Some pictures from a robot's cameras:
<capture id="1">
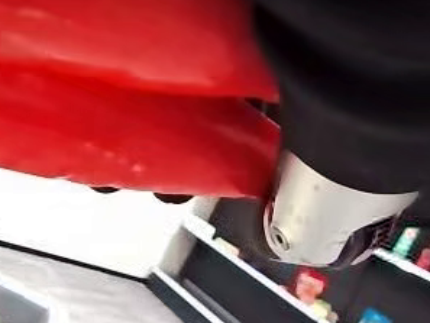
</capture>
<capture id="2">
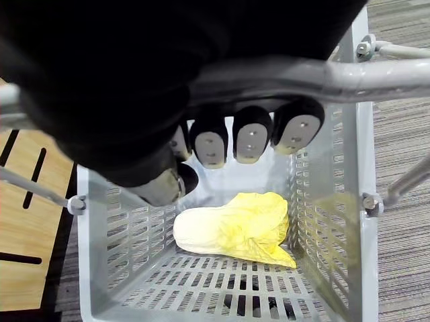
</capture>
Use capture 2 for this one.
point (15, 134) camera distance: 59 cm
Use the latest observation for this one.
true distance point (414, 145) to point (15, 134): 117 cm
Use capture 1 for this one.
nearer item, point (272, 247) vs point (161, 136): point (161, 136)
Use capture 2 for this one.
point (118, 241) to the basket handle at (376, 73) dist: 26 cm
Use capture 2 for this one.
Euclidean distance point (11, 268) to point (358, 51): 81 cm
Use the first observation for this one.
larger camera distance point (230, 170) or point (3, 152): point (230, 170)
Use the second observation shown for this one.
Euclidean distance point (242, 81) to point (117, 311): 24 cm
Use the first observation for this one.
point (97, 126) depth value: 9 cm
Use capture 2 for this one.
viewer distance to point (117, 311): 20 cm
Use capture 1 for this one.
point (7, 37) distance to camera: 6 cm
